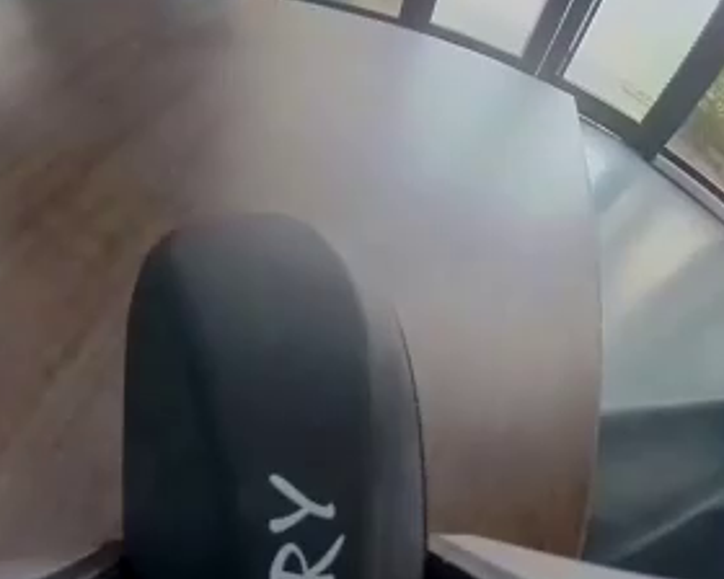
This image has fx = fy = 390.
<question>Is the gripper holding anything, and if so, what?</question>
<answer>Nothing that can be seen</answer>
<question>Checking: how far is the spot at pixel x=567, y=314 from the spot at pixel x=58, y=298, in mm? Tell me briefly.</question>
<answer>Approximately 270 millimeters.</answer>
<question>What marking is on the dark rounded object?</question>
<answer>It has white letters on it, with "RY" visible.</answer>
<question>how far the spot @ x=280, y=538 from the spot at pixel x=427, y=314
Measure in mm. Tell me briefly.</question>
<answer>Approximately 134 millimeters.</answer>
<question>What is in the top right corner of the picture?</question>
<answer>There are glass windows or doors with dark frames.</answer>
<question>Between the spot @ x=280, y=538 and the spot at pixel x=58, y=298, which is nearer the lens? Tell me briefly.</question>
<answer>The spot @ x=280, y=538 is closer to the camera.</answer>
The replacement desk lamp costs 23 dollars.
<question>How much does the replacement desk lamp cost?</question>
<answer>The replacement desk lamp costs 23 dollars.</answer>
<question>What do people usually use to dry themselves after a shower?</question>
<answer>A towel</answer>
